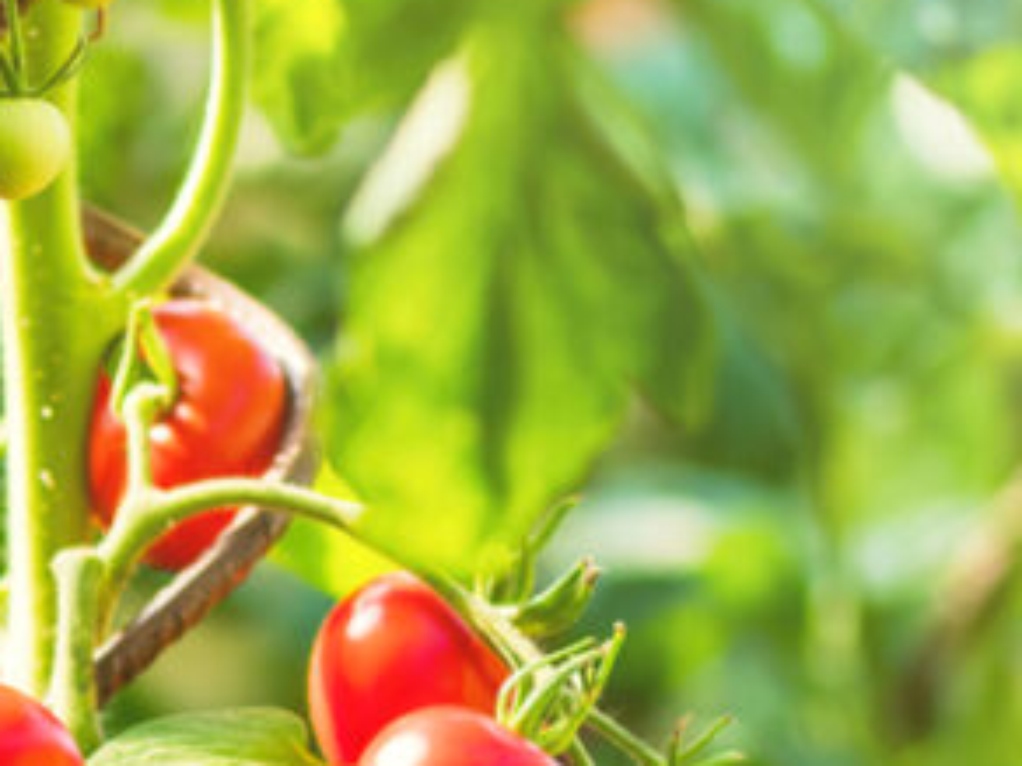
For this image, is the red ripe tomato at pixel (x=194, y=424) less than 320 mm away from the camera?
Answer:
no
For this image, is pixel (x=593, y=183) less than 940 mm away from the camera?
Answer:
yes
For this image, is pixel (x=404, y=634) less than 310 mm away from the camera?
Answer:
no
